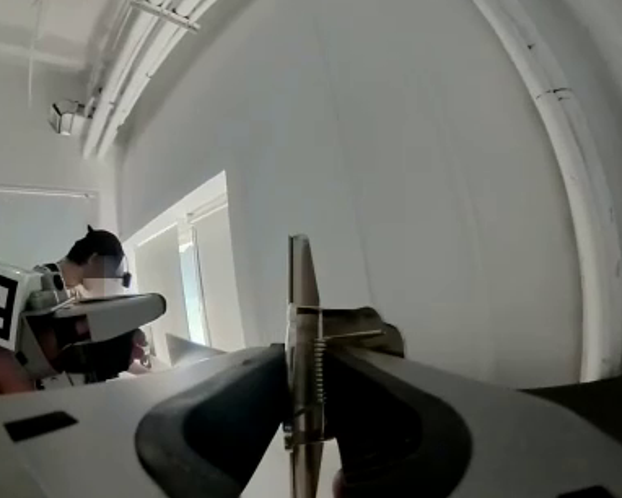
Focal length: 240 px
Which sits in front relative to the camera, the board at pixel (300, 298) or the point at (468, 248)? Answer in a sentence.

Of the two, the board at pixel (300, 298) and the point at (468, 248), the one nearest the camera is the board at pixel (300, 298).

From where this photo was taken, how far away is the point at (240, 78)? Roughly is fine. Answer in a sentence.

Looking through the camera, the point at (240, 78) is about 110 centimetres away.

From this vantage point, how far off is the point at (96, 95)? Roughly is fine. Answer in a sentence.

Relative to the camera, the point at (96, 95) sits at a depth of 163 centimetres.

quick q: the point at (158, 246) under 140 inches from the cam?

yes

